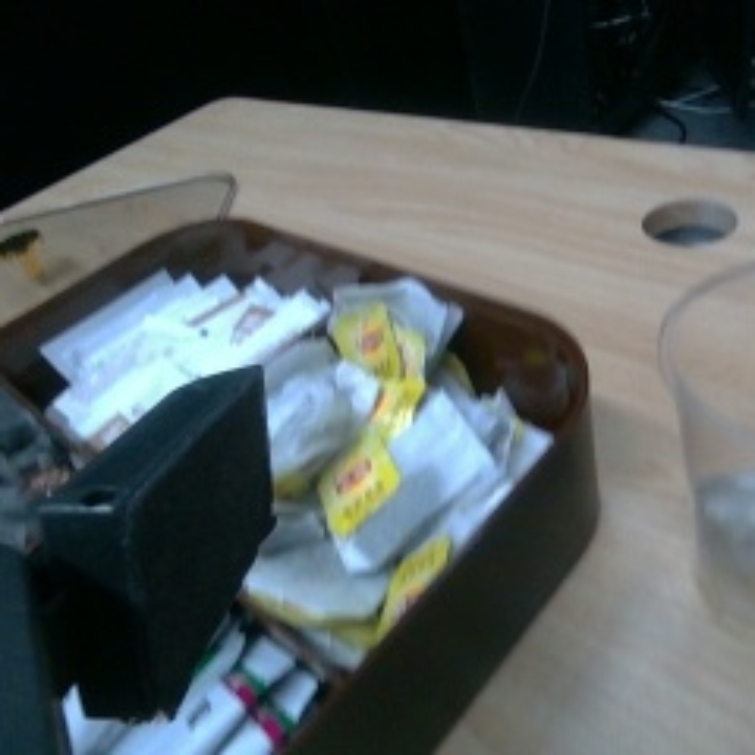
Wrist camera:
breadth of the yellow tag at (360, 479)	0.03 m.
